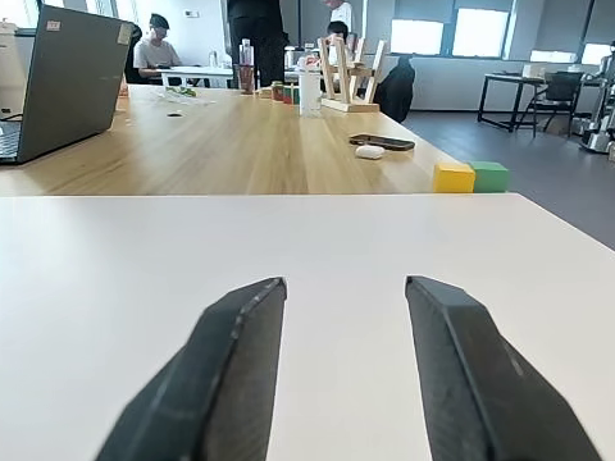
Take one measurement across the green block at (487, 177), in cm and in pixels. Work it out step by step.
Actual size ≈ 4.5 cm
Opposite edges: (475, 177), (508, 177)
Apparent size = 508 - 475 = 33 px
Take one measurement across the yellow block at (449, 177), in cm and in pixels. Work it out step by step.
Actual size ≈ 5.1 cm
Opposite edges: (434, 177), (474, 177)
Apparent size = 474 - 434 = 40 px
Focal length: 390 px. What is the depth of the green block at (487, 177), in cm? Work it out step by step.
Distance from the camera = focal length · actual size / apparent size = 390 · 4.5 / 33 = 53.2 cm
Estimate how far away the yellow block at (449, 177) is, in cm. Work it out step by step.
Distance from the camera = focal length · actual size / apparent size = 390 · 5.1 / 40 = 49.7 cm
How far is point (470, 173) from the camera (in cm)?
51.3
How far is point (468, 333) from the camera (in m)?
0.07
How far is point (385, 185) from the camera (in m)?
0.59
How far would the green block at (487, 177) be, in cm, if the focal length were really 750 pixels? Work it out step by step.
Distance from the camera = focal length · actual size / apparent size = 750 · 4.5 / 33 = 102.3 cm
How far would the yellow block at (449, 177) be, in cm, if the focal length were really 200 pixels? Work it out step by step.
Distance from the camera = focal length · actual size / apparent size = 200 · 5.1 / 40 = 25.5 cm
